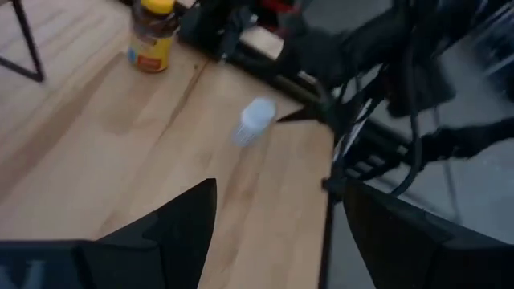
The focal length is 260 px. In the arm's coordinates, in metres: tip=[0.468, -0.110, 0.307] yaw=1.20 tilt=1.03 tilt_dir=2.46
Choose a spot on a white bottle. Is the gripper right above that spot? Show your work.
White bottle: pixel (258, 115)
Going straight down, the gripper lands at: (160, 282)
Error right in the image ≈ 0.087 m
Error up in the image ≈ 0.237 m
Image right, in the arm's axes = (cos(yaw), sin(yaw)) = (cos(1.20), sin(1.20)) = (0.362, 0.932)
Image up, in the arm's axes = (-sin(yaw), cos(yaw)) = (-0.932, 0.362)
Move = error right × image right + error up × image up = 0.087 × (0.362, 0.932) + 0.237 × (-0.932, 0.362) = (-0.189, 0.167) m
Target = tip + move = (0.468, -0.110) + (-0.189, 0.167) = (0.279, 0.057) m
Distance to move = √((-0.189)² + 0.167²) = 0.252 m
Lined up (within 0.02 m)? 0.252 ≥ 0.02, so no
